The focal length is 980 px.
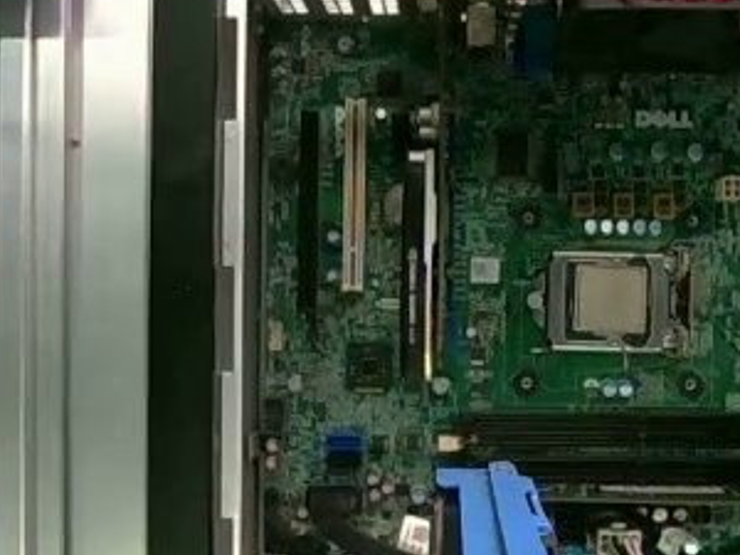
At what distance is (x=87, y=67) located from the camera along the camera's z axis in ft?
1.556

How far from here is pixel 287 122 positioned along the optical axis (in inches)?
17.64

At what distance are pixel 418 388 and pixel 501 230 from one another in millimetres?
81

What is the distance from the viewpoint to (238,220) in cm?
29.7

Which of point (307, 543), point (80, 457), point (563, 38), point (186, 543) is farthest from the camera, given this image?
point (80, 457)

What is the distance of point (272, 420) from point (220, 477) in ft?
0.468

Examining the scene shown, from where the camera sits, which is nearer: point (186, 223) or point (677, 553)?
point (186, 223)

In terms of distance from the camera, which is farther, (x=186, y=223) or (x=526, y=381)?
(x=526, y=381)

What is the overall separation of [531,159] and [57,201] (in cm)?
22.4

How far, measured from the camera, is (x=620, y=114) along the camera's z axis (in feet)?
1.434

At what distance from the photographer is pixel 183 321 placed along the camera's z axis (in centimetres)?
29.3

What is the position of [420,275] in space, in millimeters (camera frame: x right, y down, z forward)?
(20, -1, 371)

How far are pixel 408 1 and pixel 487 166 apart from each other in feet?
0.265

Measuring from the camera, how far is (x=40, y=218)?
475 millimetres

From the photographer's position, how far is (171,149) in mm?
294

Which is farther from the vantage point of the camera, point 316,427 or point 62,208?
point 62,208

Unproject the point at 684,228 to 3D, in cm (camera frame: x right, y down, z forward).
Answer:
(14.3, -2.2, 43.4)

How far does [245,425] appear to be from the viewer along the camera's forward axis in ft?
1.125

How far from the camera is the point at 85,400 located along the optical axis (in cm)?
47.2

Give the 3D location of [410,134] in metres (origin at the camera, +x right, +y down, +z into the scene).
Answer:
(0.019, -0.064, 0.440)

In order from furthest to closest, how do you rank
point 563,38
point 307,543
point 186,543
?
point 307,543 > point 563,38 > point 186,543

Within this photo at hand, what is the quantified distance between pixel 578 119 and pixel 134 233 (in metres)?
0.214

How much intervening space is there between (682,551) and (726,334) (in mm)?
99
